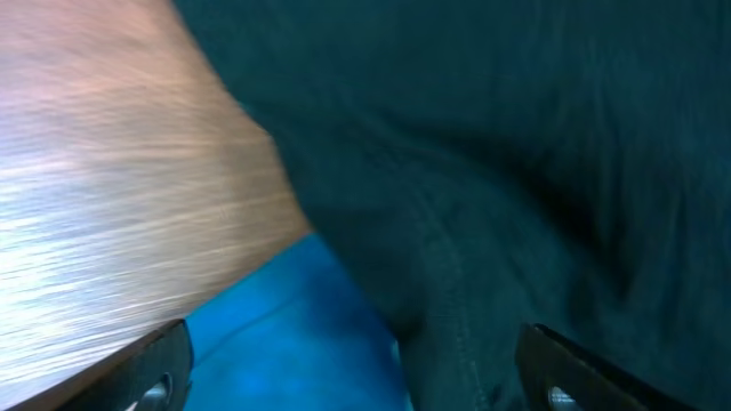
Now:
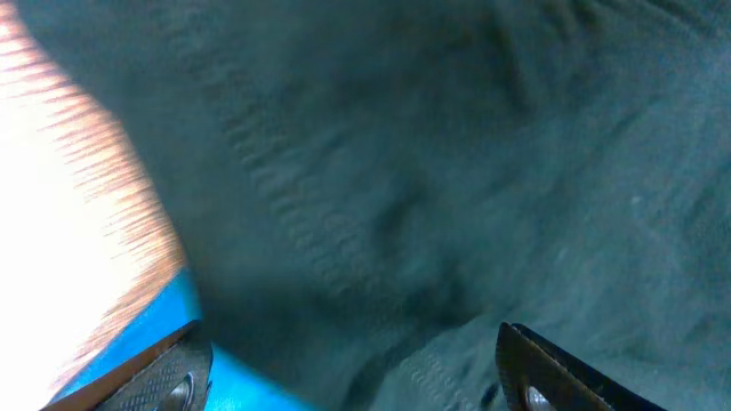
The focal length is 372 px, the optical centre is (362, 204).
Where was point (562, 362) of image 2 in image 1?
on the gripper
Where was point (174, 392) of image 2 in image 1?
on the gripper
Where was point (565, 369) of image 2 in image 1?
on the gripper
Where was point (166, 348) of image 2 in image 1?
on the gripper
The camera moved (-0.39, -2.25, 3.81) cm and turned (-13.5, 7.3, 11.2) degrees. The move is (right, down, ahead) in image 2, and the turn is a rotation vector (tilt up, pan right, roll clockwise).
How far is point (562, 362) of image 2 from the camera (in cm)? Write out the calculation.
Match in image 1: it moves with the camera, so can't triangulate
Depth by eye ≈ 7.0 cm
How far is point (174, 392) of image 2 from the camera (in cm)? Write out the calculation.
Match in image 1: it moves with the camera, so can't triangulate
Depth by eye ≈ 7.6 cm
